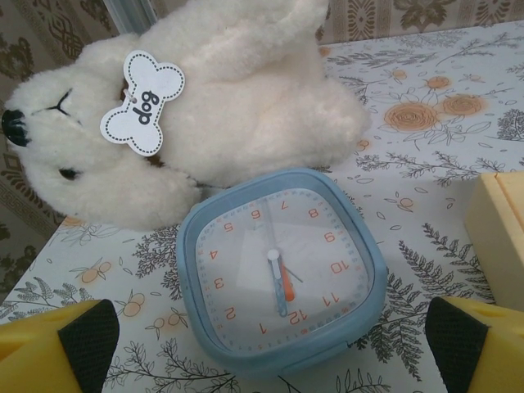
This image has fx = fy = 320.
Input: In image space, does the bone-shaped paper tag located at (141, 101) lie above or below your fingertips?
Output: Above
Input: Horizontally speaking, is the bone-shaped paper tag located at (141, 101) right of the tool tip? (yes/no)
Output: No
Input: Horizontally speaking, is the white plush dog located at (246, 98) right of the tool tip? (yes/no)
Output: No
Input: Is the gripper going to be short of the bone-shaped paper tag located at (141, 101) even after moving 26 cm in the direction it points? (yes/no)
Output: No
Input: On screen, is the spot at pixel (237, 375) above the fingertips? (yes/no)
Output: No
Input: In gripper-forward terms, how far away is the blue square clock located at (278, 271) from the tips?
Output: Approx. 2 in
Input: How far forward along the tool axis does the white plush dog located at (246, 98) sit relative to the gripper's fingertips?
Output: Approx. 5 in
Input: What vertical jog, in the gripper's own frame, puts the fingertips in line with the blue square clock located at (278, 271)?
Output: Down by 1 in
